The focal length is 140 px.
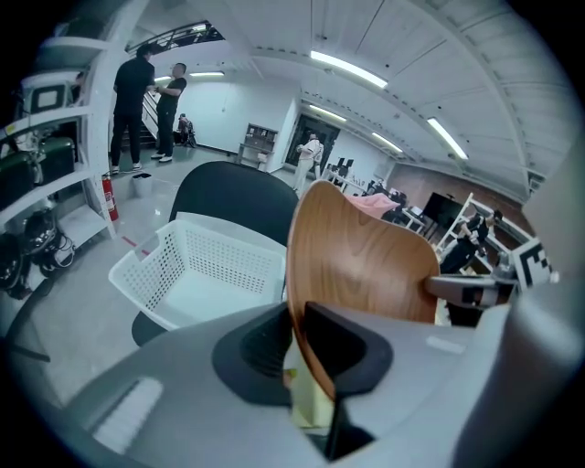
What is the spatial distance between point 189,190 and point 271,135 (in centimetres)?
383.8

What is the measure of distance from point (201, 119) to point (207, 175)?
495.0 cm

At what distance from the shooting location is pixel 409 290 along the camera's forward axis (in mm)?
180

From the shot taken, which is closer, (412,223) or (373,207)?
(373,207)

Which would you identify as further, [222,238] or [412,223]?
[412,223]

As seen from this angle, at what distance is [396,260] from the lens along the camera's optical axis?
192mm

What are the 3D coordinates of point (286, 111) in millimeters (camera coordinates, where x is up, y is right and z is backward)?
(3269, -290, -2977)

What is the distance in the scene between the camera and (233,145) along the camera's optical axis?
3.408m

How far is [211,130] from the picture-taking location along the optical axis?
10.344ft

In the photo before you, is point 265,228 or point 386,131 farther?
point 386,131

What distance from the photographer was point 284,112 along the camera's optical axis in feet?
9.808

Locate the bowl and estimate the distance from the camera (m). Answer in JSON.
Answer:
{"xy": [366, 265], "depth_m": 0.192}

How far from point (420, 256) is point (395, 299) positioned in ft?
0.263

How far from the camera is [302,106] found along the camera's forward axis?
396.1cm

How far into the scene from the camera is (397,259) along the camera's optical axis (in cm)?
19.2

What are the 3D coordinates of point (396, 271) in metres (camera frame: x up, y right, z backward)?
(-0.062, 0.160, -0.190)

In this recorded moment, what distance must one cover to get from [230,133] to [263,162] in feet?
4.745

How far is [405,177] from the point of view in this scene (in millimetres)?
4488

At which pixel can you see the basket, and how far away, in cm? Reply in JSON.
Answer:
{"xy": [200, 274], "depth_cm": 42.9}
